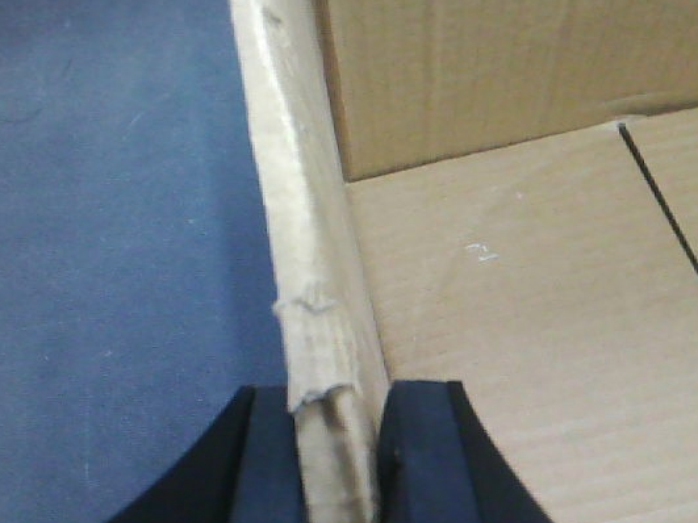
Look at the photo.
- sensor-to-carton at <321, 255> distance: 10.3 centimetres
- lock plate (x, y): Not in view
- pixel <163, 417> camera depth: 44.3 centimetres
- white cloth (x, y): Not visible
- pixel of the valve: Not in the image
